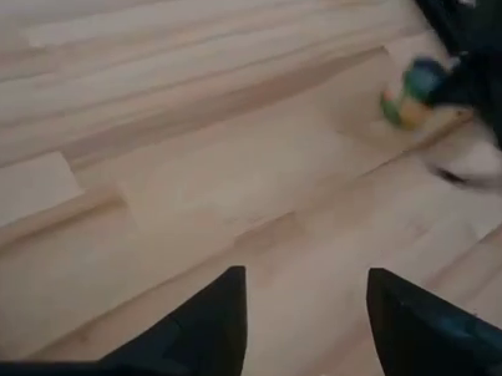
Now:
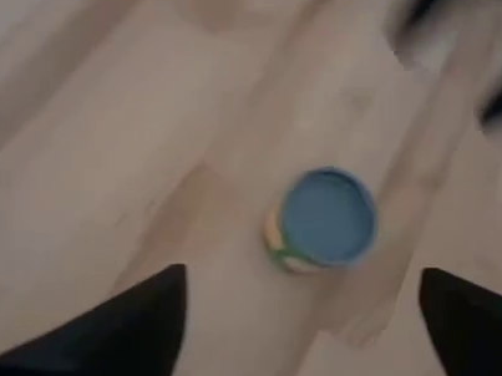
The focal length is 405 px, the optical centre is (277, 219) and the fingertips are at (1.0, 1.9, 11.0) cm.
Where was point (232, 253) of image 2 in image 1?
[288, 287]
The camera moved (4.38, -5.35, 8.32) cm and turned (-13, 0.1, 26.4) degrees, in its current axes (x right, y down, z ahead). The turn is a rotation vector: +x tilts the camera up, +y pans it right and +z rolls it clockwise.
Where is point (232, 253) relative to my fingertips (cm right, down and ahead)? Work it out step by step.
Match in image 1: (288, 287)
Lens distortion: small
Without the rotation = (288, 287) rotated by (13, -0.1, -26.4) degrees = (295, 186)
Shift in y = 186 - 253 = -67 px
Pixels from centre = 186 - 219 = -33 px
Depth = (focal length × move down - pixels from centre × move ahead) / shift = (405 × (-5.35) - (-33) × 8.32) / (-67) = (-2166.75 - (-274.56)) / (-67) = -1892.19 / (-67) = 28.2 cm
Right of the camera = (x - centre x) × depth / focal length = (232 - 277) × 28.2 / 405 = -3.1 cm
Down from the camera = (y - centre y) × depth / focal length = (253 - 219) × 28.2 / 405 = 2.4 cm
Offset = (right, down, depth) - fingertips = (-3.1, 2.4, 28.2) - (1.0, 1.9, 11.0) = (-4.1, 0.5, 17.2) cm
Between the fingers? no
